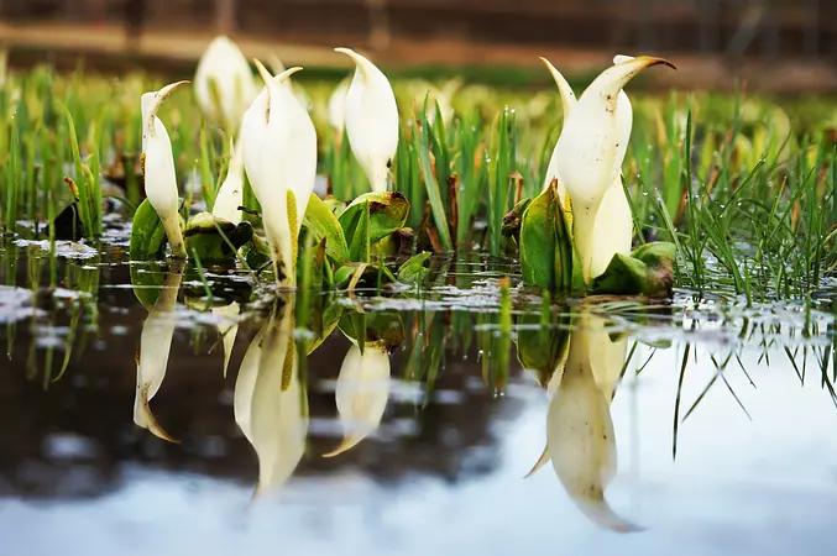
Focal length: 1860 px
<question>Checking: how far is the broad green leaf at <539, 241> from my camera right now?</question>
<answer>122.8 centimeters.</answer>
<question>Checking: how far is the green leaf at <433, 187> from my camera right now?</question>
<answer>142.3 centimeters.</answer>
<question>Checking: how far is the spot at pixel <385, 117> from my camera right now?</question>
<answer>131.1 centimeters.</answer>
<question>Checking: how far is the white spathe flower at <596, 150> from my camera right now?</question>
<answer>113.7 centimeters.</answer>
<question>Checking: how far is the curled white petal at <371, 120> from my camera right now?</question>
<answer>131.1 centimeters.</answer>
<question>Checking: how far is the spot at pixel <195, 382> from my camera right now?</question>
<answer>100.7 centimeters.</answer>
